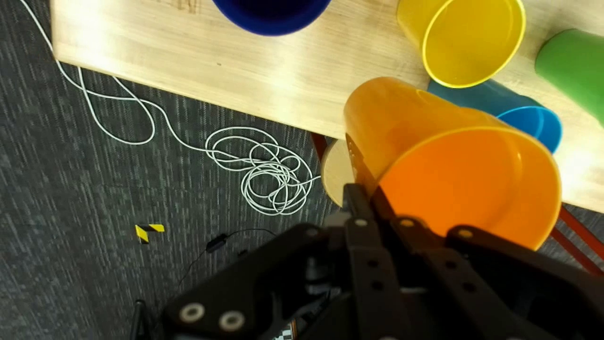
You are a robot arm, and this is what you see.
### What is the distance between the camera and the yellow cup at (472, 43)?
Approximately 34.6 cm

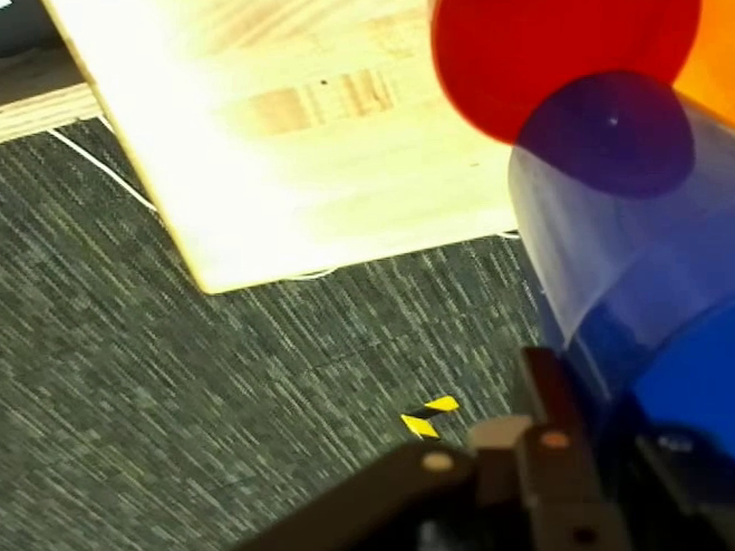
### What is the distance between the camera and the dark blue plastic tumbler at (713, 210)?
Approximately 14.8 cm

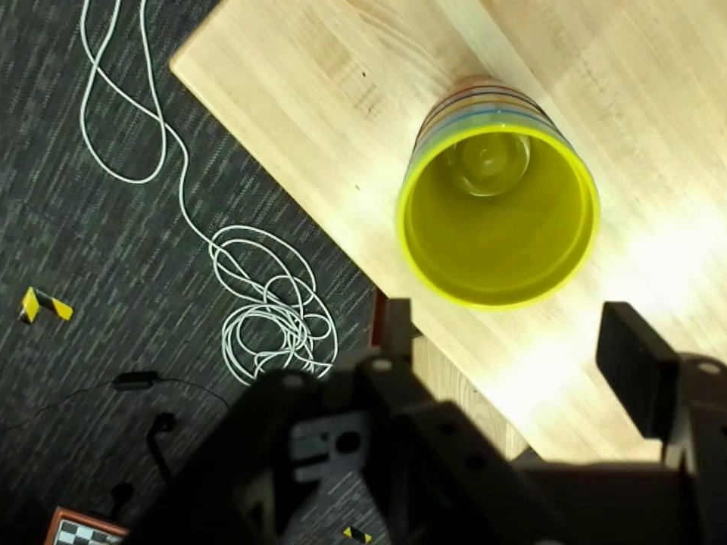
### What is the distance between the camera and the spot at (657, 288)?
Approximately 50.8 cm

